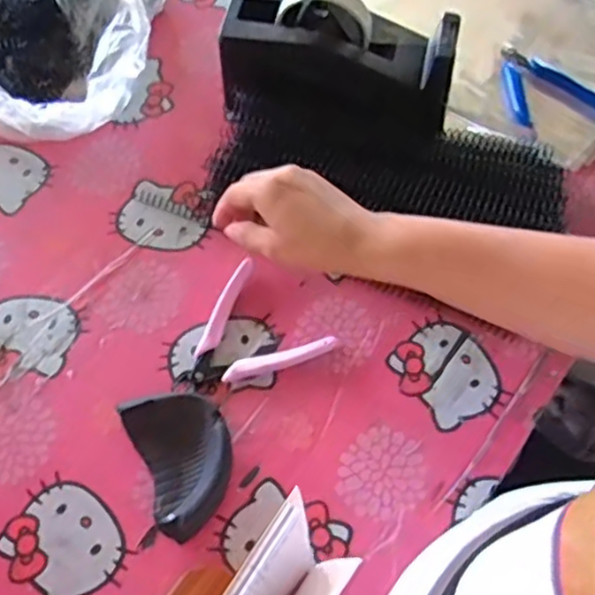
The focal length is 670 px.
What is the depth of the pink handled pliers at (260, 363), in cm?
52.4
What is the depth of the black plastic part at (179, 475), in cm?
47.5
